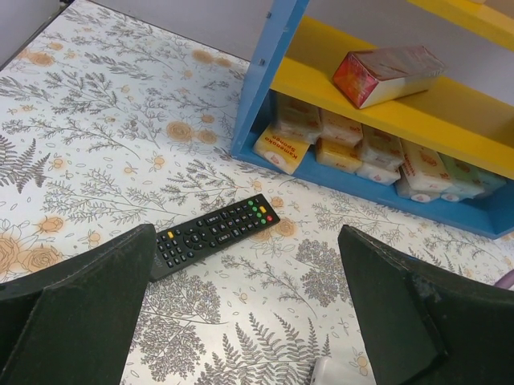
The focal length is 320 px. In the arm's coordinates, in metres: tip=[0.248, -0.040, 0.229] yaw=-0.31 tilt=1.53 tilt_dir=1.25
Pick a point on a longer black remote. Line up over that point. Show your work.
Longer black remote: at (213, 233)
Spot straight below the gripper: (173, 334)
Offset right in the picture ≈ 0.024 m
Offset up in the picture ≈ 0.108 m
Picture right, in the arm's axes = (cos(yaw), sin(yaw)) = (cos(-0.31), sin(-0.31)) = (0.952, -0.305)
Picture up, in the arm's axes = (-sin(yaw), cos(yaw)) = (0.305, 0.952)
Move = offset right * picture right + offset up * picture up = 0.024 * (0.952, -0.305) + 0.108 * (0.305, 0.952) = (0.056, 0.095) m
Goal = tip + move = (0.248, -0.040) + (0.056, 0.095) = (0.304, 0.055) m
Length of the move = sqrt(0.056^2 + 0.095^2) = 0.110 m
Lined up before the move (within 0.02 m)? 0.110 >= 0.02, so no
